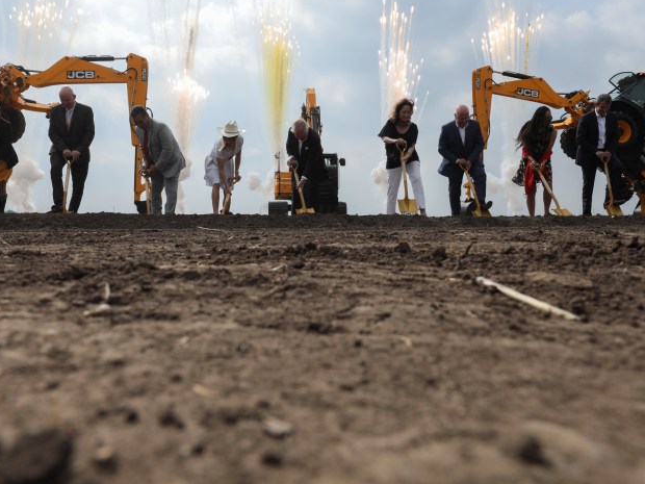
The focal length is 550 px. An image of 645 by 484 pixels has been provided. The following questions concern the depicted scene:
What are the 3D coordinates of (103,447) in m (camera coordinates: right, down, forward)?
(-0.46, 0.43, 1.15)

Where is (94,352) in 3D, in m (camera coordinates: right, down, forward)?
(-0.71, 0.34, 1.70)

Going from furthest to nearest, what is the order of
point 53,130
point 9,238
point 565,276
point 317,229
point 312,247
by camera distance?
point 53,130 > point 317,229 > point 9,238 > point 312,247 > point 565,276

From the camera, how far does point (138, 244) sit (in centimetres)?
484

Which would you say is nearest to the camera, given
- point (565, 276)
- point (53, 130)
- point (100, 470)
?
point (100, 470)

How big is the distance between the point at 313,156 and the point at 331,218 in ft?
5.38

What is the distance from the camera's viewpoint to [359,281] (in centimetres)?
295

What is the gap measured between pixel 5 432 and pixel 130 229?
5513 mm

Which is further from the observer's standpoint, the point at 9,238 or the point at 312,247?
the point at 9,238

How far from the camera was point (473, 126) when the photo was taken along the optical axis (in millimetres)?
8570

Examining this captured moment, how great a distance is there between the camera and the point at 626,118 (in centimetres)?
1189

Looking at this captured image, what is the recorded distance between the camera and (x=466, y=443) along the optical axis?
48.6 inches

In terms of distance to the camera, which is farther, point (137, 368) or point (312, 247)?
point (312, 247)

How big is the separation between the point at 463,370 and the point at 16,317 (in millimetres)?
1622

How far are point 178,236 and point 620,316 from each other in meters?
4.22

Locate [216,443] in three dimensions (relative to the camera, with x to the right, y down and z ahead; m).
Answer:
(-0.23, 0.43, 1.20)

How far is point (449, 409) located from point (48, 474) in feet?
2.95

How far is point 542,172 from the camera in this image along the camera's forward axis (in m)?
9.32

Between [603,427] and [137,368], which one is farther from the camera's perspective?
[137,368]

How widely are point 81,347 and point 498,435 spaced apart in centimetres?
125

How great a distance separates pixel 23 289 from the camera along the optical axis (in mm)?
2540

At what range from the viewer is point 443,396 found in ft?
4.85

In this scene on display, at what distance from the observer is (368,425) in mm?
1305
